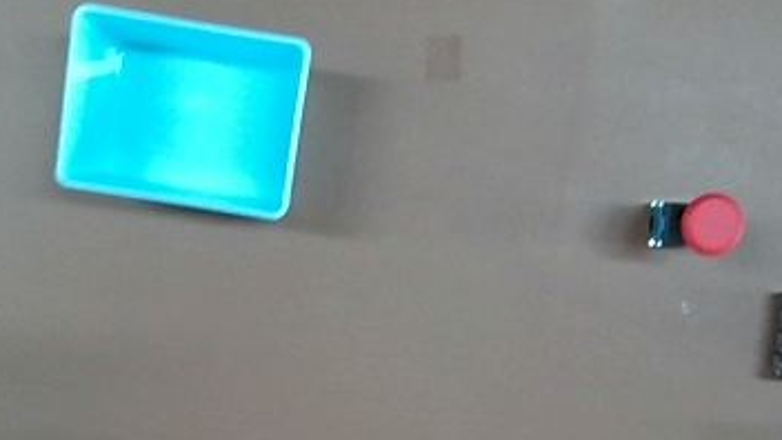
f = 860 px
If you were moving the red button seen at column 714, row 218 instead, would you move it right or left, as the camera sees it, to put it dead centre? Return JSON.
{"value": "left"}

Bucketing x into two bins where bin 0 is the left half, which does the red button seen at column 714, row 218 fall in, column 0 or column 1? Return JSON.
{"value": "column 1"}

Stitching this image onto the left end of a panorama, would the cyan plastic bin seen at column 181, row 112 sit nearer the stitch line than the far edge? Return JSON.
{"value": "no"}

